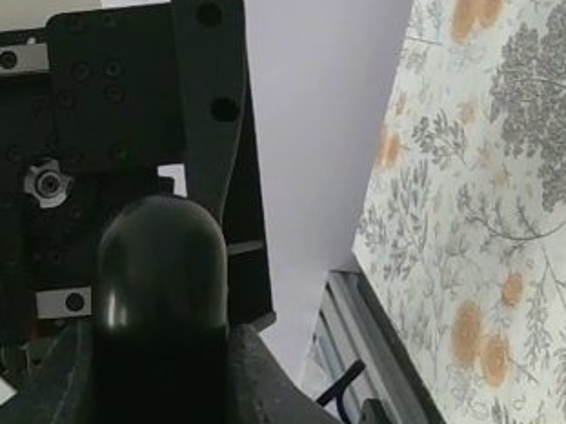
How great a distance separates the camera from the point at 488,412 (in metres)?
0.434

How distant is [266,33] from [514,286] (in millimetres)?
361

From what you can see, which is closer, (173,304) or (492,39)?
(173,304)

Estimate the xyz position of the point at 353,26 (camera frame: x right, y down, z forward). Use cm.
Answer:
(5.8, -16.1, 71.0)

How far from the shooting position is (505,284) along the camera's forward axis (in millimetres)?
439

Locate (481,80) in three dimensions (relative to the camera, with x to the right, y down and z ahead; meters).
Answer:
(0.119, -0.080, 0.508)

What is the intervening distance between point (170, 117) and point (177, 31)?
0.027m

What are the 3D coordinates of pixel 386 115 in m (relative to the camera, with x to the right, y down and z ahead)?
(0.085, -0.082, 0.695)

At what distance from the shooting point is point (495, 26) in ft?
1.643

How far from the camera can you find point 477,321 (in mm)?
464

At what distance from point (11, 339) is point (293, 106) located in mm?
522

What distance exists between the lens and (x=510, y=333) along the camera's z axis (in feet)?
1.393

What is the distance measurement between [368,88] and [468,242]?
10.82 inches

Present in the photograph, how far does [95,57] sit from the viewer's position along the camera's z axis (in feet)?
0.779

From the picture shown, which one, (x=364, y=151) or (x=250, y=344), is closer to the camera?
(x=250, y=344)

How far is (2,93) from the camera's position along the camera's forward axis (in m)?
0.249

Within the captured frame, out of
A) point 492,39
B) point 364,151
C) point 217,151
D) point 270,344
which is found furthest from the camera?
point 270,344

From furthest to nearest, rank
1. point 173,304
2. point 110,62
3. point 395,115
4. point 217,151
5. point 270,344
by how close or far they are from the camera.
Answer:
point 270,344 → point 395,115 → point 110,62 → point 217,151 → point 173,304

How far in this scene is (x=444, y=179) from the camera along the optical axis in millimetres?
545

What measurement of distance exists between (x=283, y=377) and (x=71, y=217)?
0.153m

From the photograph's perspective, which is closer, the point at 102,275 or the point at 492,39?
the point at 102,275

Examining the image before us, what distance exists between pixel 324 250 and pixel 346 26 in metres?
0.214

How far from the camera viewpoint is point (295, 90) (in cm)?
72.3
